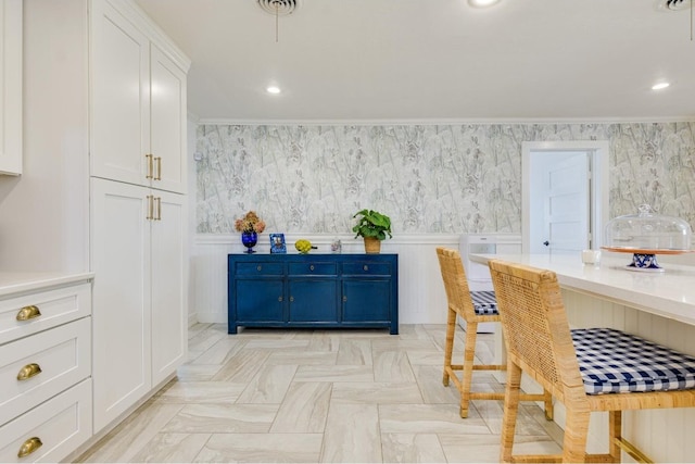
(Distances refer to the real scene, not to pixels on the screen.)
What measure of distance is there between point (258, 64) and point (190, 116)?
157cm

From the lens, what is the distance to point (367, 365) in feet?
8.85

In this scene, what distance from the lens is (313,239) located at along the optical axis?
395 centimetres

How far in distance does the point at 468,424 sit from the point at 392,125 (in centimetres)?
305

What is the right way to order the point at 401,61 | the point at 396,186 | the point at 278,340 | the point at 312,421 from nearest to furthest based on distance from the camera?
the point at 312,421 < the point at 401,61 < the point at 278,340 < the point at 396,186

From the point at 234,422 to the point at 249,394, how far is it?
12.3 inches

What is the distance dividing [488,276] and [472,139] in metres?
1.50

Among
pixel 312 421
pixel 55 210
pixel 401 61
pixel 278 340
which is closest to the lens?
pixel 55 210

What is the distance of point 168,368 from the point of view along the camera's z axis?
2254 mm

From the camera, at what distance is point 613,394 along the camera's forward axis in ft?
3.28

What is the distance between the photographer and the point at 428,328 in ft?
12.4

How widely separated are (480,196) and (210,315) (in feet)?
10.7

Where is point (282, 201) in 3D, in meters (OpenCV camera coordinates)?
(-0.71, -0.34, 3.99)

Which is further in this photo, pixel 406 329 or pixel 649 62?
pixel 406 329

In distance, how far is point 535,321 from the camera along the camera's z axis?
3.60 ft

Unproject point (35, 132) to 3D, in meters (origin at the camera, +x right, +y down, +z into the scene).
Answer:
(-1.37, -0.44, 1.58)

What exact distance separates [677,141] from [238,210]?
483 centimetres

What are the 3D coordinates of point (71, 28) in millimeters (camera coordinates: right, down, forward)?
(-1212, -891, 1582)

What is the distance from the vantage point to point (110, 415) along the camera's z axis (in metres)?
1.70

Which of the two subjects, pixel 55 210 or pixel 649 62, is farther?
pixel 649 62

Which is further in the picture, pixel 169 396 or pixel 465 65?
pixel 465 65

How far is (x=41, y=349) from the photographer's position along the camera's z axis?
136 centimetres

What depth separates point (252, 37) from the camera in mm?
2234
